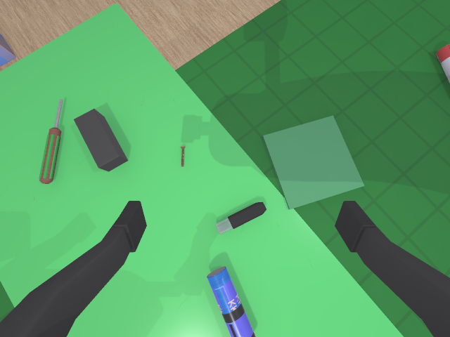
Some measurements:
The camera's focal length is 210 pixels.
**For the screwdriver at column 51, row 151, what's the left/right correction for the gripper?
[1] right: 20 centimetres
[2] left: 20 centimetres**
2

**Is the spot at column 8, row 102 rightward of where the gripper currently is?
[1] Yes
[2] No**
2

**Is the bolt at column 183, row 154 positioned to the left or right of the gripper in this frame?
[1] right
[2] left**
2

